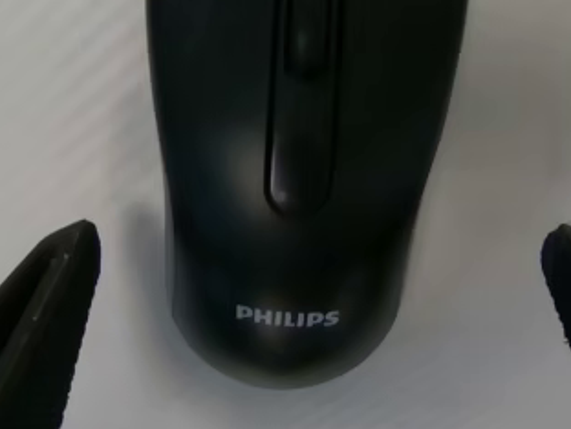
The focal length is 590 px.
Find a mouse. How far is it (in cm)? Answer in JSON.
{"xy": [306, 26], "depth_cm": 10.0}
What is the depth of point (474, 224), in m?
0.146
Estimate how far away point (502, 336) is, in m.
0.158
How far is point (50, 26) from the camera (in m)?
0.128
